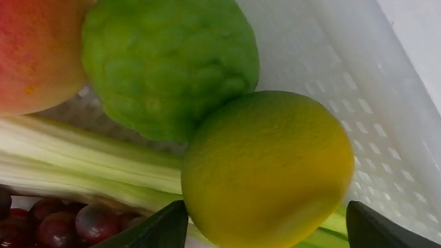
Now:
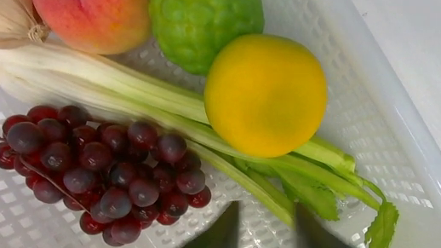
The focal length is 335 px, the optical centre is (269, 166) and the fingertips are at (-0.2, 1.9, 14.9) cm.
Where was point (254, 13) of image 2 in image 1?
[248, 62]
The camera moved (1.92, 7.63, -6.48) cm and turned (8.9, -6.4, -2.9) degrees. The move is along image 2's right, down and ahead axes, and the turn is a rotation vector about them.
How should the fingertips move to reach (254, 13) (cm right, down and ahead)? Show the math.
Match in image 1: (248, 62)
Lens distortion: small
With the camera's turn undone = (248, 62) rotated by (-8.9, 6.4, 2.9) degrees = (289, 117)
Disparity in y = 117 − 13 = 104 px
Pixels from centre = 117 − 166 = -49 px
Depth = (focal length × move down − pixels from centre × move ahead) ÷ disparity = (335 × 7.63 − (-49) × (-6.48)) ÷ 104 = (2556.05 − 317.52) ÷ 104 = 2238.53 ÷ 104 = 21.5 cm
Right of the camera = (x − centre x) × depth ÷ focal length = (254 − 269) × 21.5 ÷ 335 = -1.0 cm
Down from the camera = (y − centre y) × depth ÷ focal length = (13 − 166) × 21.5 ÷ 335 = -9.8 cm
From the fingertips = (right, down, depth) − fingertips = (-1.0, -9.8, 21.5) − (-0.2, 1.9, 14.9) = (-0.8, -11.7, 6.6) cm
Between the fingers? no
